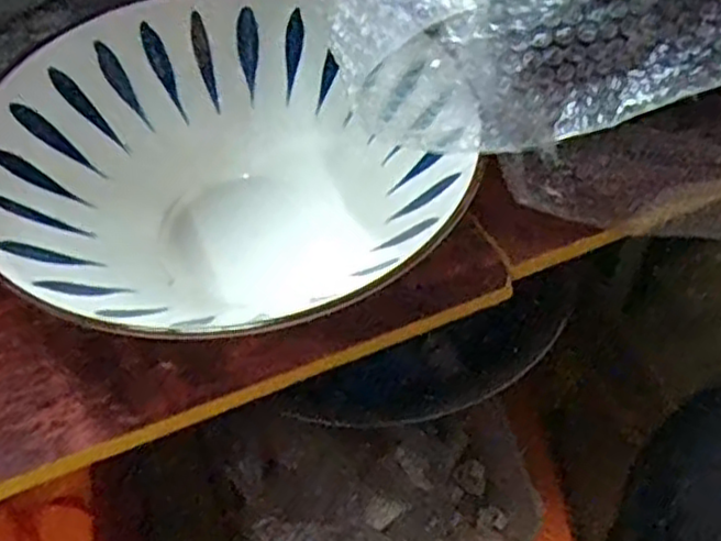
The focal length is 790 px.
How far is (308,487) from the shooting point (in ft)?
1.877

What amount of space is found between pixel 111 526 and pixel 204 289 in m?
0.242

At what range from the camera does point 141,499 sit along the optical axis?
1.703ft

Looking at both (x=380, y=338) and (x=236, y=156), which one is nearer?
(x=380, y=338)

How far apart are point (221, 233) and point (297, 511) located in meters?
0.276

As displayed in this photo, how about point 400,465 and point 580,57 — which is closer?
point 580,57

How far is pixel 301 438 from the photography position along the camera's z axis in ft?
1.939

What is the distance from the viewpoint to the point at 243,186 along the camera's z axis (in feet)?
1.214

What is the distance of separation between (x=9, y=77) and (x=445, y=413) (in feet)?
1.551

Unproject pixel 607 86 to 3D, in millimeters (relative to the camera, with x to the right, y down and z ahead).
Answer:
(84, -63, 265)

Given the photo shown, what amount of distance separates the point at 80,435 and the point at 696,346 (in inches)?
20.67

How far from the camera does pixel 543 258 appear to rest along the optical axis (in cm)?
35.8

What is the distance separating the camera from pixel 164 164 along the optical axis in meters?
0.361

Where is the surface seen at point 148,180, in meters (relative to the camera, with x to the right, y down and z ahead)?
(-0.094, -0.040, 0.355)

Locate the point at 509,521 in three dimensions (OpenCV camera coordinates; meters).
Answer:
(0.130, 0.219, 0.682)

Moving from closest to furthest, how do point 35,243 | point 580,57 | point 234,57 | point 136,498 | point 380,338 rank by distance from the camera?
point 580,57 < point 35,243 < point 380,338 < point 234,57 < point 136,498

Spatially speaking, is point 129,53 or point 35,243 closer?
point 35,243

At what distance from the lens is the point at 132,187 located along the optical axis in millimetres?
349

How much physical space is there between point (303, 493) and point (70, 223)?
31.6 centimetres

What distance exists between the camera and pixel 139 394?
0.316 m

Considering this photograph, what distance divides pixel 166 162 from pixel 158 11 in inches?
2.69

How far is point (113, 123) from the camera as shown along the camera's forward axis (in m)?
0.353

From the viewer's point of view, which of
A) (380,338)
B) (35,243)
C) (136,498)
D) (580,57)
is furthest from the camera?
(136,498)
